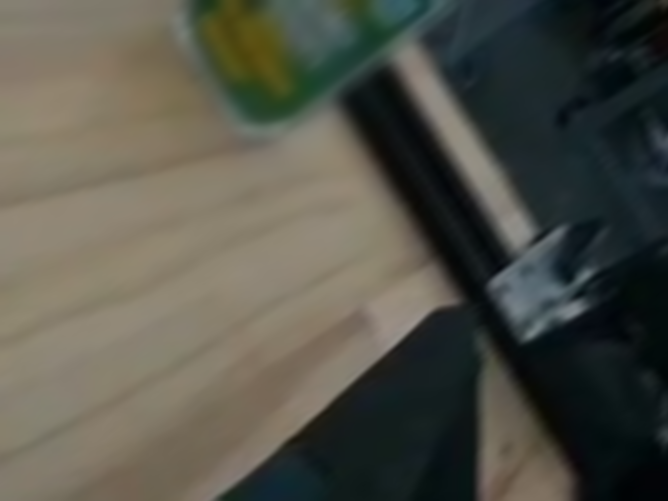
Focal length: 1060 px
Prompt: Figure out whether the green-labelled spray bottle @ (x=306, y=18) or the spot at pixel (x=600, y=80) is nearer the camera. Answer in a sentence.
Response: In the depth comparison of the spot at pixel (x=600, y=80) and the green-labelled spray bottle @ (x=306, y=18), the closer one is the green-labelled spray bottle @ (x=306, y=18).

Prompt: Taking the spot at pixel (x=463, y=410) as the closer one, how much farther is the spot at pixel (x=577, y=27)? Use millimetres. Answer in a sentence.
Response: How much farther the spot at pixel (x=577, y=27) is than the spot at pixel (x=463, y=410) from the camera: 3386 millimetres.

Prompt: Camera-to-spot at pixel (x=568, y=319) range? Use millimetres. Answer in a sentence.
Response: From the viewpoint of this photo, the spot at pixel (x=568, y=319) is 747 millimetres away.

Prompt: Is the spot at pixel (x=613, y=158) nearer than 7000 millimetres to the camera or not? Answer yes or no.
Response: yes

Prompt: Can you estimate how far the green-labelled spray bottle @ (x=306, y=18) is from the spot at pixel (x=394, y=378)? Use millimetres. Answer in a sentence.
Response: The actual distance between the spot at pixel (x=394, y=378) and the green-labelled spray bottle @ (x=306, y=18) is close to 524 millimetres.

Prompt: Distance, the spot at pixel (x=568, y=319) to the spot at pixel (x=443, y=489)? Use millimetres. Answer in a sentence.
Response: From the spot at pixel (x=568, y=319) to the spot at pixel (x=443, y=489) it is 689 millimetres.

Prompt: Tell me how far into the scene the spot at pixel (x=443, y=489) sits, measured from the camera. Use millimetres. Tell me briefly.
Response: The spot at pixel (x=443, y=489) sits 77 millimetres from the camera.

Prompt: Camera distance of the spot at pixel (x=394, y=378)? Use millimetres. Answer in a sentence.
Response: The estimated depth of the spot at pixel (x=394, y=378) from the camera is 87 millimetres.

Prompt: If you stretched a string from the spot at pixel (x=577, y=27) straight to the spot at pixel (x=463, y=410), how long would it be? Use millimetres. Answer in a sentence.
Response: A straight line from the spot at pixel (x=577, y=27) to the spot at pixel (x=463, y=410) would be 3565 millimetres long.

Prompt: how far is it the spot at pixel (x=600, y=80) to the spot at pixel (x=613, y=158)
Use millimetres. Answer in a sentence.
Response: In the real scene, the spot at pixel (x=600, y=80) and the spot at pixel (x=613, y=158) are separated by 358 millimetres, point to point.

